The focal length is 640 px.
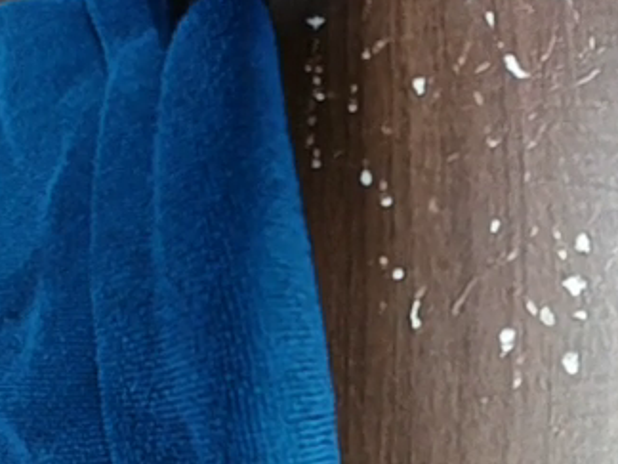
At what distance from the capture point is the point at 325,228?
5.15 inches

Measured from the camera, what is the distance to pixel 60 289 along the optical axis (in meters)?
0.13

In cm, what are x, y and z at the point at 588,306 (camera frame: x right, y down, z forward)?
(5.4, 1.4, 11.6)

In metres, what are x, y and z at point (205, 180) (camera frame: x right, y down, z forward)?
(-0.017, -0.008, 0.103)

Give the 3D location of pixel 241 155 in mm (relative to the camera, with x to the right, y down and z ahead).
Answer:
(-11, -13, 104)

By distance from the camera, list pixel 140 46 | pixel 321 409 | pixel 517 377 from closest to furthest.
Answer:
pixel 321 409 → pixel 517 377 → pixel 140 46

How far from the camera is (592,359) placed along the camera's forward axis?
0.11 m

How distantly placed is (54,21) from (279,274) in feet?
0.34

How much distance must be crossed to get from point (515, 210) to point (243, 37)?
0.06m

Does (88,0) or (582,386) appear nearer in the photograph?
(582,386)

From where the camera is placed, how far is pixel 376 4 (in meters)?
0.14

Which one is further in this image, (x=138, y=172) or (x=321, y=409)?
(x=138, y=172)

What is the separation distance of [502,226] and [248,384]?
0.206ft

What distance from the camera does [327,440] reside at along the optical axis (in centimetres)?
9.2

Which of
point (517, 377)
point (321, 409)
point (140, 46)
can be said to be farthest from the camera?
point (140, 46)

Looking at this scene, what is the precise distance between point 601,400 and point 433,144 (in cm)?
6.1

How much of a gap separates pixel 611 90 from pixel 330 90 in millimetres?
61

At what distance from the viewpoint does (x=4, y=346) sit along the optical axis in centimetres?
13.3

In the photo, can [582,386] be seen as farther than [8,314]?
No

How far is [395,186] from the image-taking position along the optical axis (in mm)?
130

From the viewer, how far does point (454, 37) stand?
0.14 metres

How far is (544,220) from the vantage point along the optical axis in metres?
0.12

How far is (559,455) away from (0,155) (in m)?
0.14
